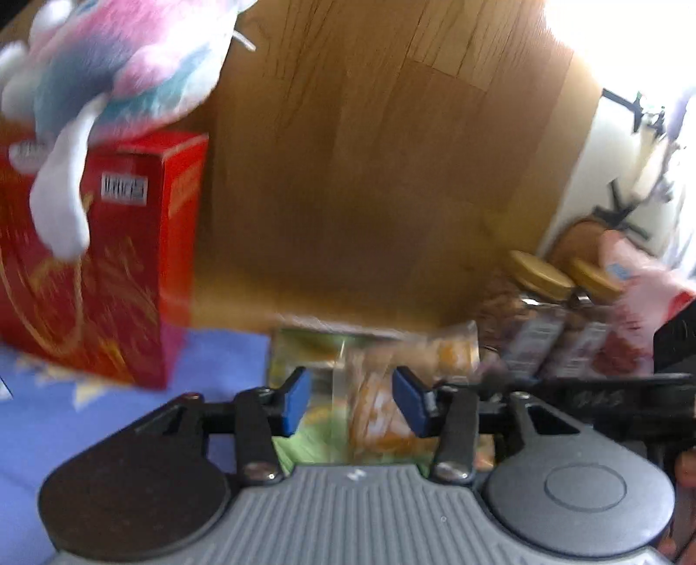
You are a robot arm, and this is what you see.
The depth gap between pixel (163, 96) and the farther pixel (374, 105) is 12.0 cm.
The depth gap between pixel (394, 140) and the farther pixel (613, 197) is 7.8 cm.
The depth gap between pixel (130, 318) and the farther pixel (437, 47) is 2.9 cm.
